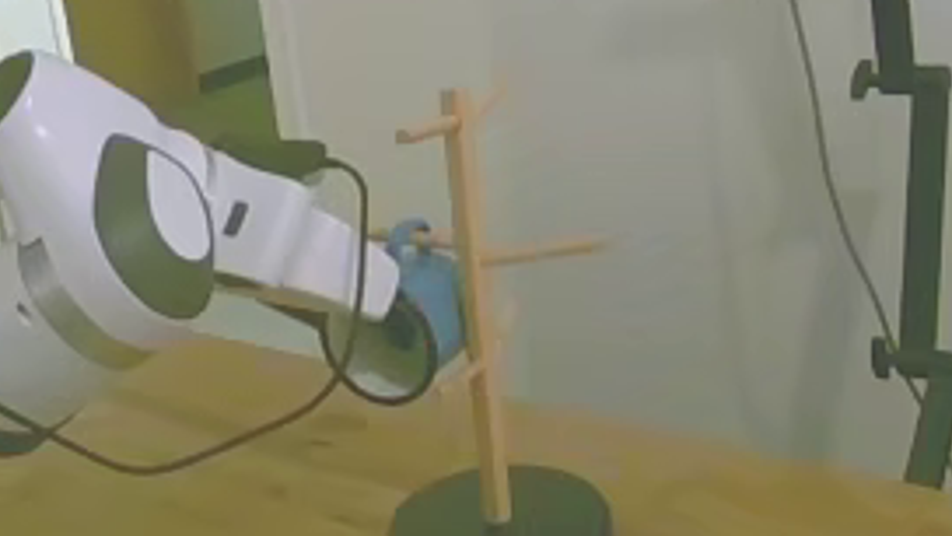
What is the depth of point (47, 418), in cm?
73.1
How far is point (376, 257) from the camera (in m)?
0.817
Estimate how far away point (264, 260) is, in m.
0.776
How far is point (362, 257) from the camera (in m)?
0.810
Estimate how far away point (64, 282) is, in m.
0.680
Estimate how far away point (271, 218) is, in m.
0.785
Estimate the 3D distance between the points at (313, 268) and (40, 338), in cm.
16.9
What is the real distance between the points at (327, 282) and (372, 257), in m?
0.036
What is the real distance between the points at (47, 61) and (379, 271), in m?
0.229
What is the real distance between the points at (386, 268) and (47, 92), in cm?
23.0
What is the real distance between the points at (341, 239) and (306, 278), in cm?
3.1
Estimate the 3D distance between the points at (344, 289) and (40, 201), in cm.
19.2
